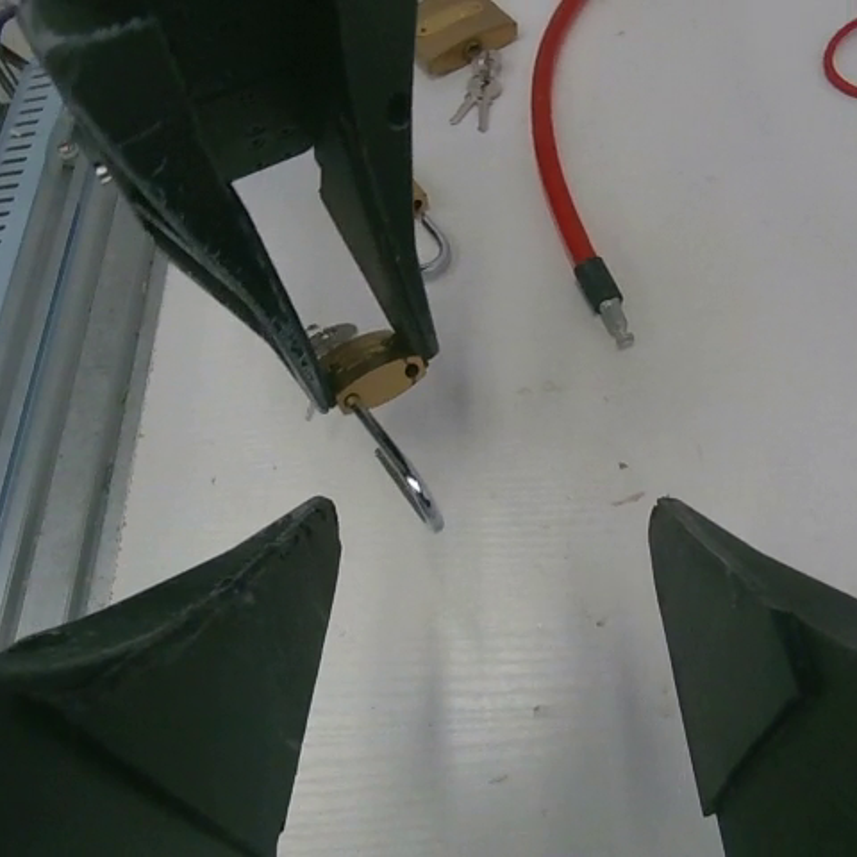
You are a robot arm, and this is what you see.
Looking through the camera, the padlock at 454,27 is about 43 centimetres away.
The lateral move that lines the hand up with the padlock at 454,27 is 3 centimetres left.
